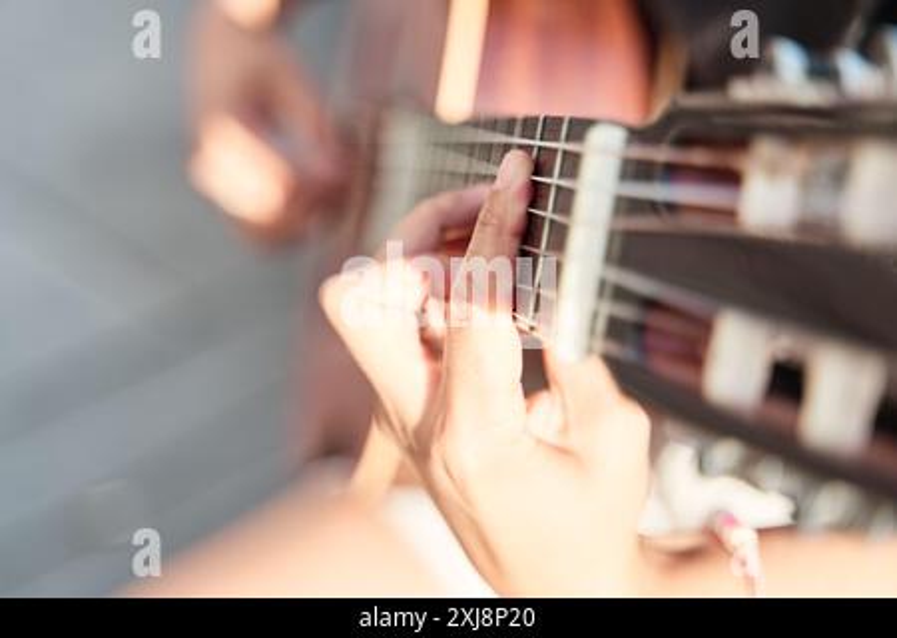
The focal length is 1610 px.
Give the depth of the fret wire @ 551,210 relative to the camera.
About 37.0 cm
